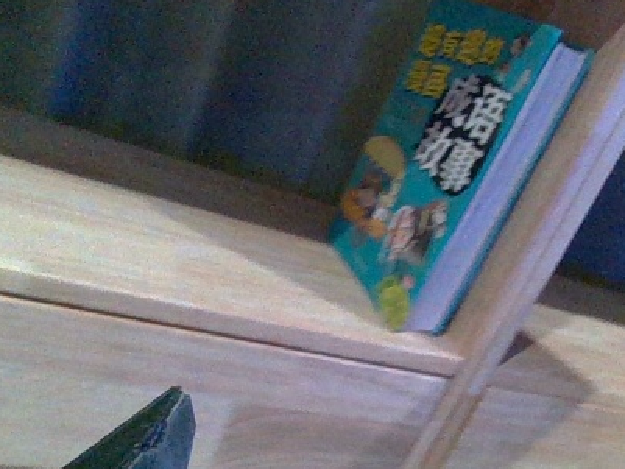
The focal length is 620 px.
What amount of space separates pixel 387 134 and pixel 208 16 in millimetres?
269

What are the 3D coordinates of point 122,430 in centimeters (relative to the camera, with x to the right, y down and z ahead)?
(-2.6, 2.7, 8.7)

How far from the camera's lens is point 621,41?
40.1 cm

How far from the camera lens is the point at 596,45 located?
42.2 cm

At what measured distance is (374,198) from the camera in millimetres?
548

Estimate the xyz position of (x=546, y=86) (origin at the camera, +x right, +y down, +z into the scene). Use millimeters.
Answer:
(158, -100, 413)

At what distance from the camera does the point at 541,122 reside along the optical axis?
426 mm

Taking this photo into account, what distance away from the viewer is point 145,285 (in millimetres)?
409

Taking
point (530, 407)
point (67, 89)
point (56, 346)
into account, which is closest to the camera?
point (56, 346)

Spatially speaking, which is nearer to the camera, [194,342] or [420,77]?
[194,342]

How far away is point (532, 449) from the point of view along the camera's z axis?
21.31 inches

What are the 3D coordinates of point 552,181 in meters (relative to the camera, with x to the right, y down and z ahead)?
(0.170, -0.038, 0.430)

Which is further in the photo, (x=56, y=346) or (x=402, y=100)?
(x=402, y=100)

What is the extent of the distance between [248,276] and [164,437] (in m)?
0.39

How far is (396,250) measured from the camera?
0.50 m

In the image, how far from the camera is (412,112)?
524mm

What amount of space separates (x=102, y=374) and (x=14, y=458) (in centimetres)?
8.7

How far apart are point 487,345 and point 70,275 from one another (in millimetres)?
298

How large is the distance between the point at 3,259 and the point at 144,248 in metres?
0.10

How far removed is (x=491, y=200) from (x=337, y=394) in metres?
0.18

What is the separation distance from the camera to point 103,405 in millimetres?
420

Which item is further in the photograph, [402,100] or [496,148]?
[402,100]

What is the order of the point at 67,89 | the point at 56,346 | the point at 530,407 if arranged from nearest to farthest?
1. the point at 56,346
2. the point at 530,407
3. the point at 67,89
